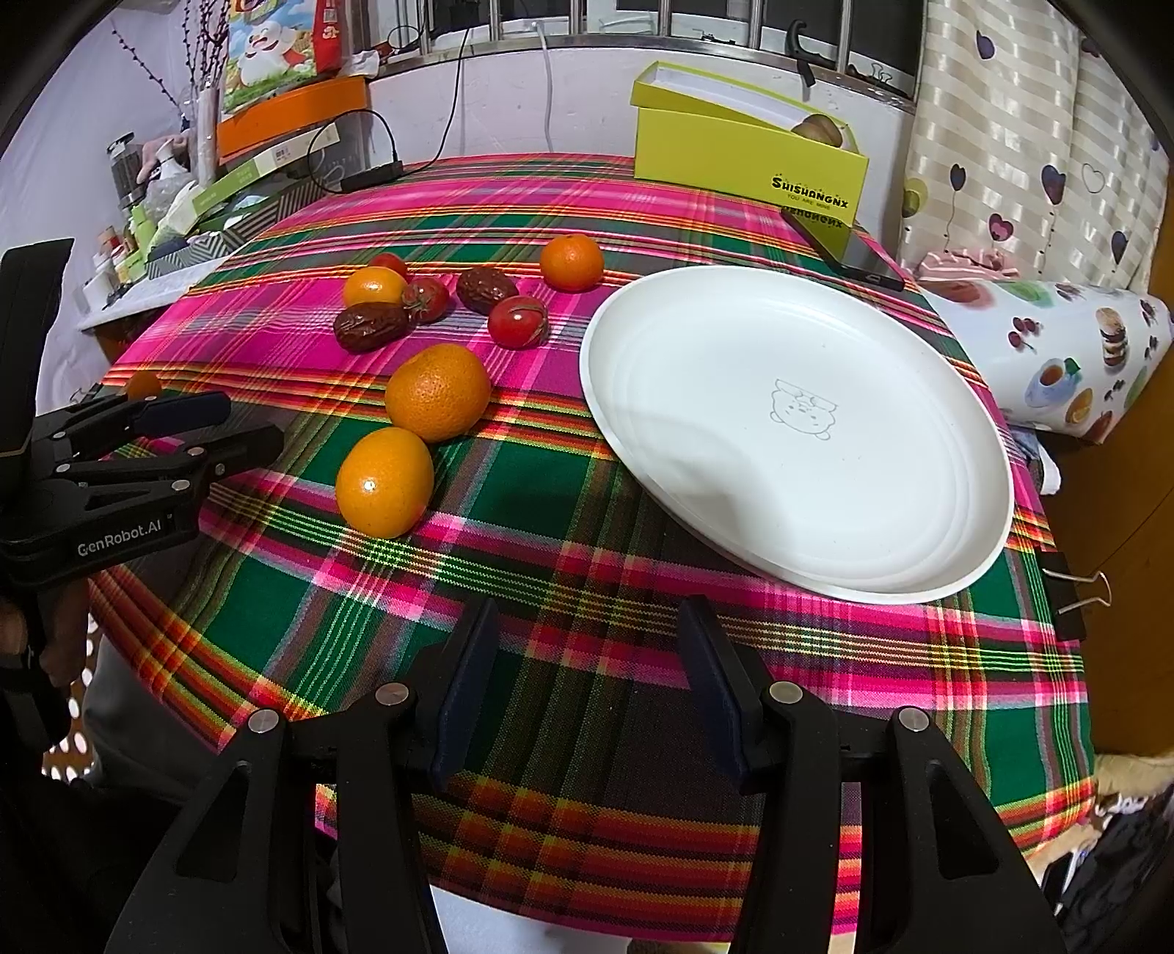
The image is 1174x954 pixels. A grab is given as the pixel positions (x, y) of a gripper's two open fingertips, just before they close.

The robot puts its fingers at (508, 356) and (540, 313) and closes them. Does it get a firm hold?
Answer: Yes

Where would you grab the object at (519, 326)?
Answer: [[475, 338], [557, 323]]

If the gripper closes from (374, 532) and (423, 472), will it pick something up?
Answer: No

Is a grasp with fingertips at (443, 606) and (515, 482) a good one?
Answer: No

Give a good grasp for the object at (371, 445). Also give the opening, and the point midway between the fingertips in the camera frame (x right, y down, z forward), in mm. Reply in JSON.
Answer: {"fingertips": [[332, 469], [483, 529]], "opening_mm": 68, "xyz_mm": [-63, 1, 144]}

